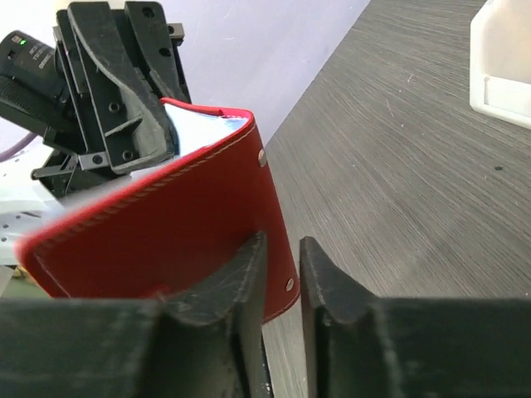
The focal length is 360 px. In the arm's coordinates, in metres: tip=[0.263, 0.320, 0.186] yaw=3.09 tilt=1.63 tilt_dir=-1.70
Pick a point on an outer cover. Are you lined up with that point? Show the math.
Outer cover: pixel (133, 248)
Spot straight below the gripper: (281, 240)
Gap right in the image ≈ -0.004 m
Gap up in the image ≈ -0.028 m
Image right, in the arm's axes = (cos(yaw), sin(yaw)) = (cos(3.09), sin(3.09)) = (-0.999, 0.052)
Image up, in the arm's axes = (-sin(yaw), cos(yaw)) = (-0.052, -0.999)
Move = gap right × image right + gap up × image up = -0.004 × (-0.999, 0.052) + (-0.028) × (-0.052, -0.999) = (0.005, 0.028) m
New position = tip + move = (0.263, 0.320) + (0.005, 0.028) = (0.268, 0.348) m
Distance to move = √(0.005² + 0.028²) = 0.028 m
Lined up (within 0.02 m)? 0.028 ≥ 0.02, so no
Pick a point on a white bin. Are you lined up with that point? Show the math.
White bin: pixel (523, 29)
Spot straight below the gripper: (281, 240)
Gap right in the image ≈ 0.130 m
Gap up in the image ≈ 0.174 m
Image right, in the arm's axes = (cos(yaw), sin(yaw)) = (cos(3.09), sin(3.09)) = (-0.999, 0.052)
Image up, in the arm's axes = (-sin(yaw), cos(yaw)) = (-0.052, -0.999)
Move = gap right × image right + gap up × image up = 0.130 × (-0.999, 0.052) + 0.174 × (-0.052, -0.999) = (-0.139, -0.167) m
New position = tip + move = (0.263, 0.320) + (-0.139, -0.167) = (0.124, 0.153) m
Distance to move = √((-0.139)² + (-0.167)²) = 0.217 m
Lined up (within 0.02 m)? 0.217 ≥ 0.02, so no
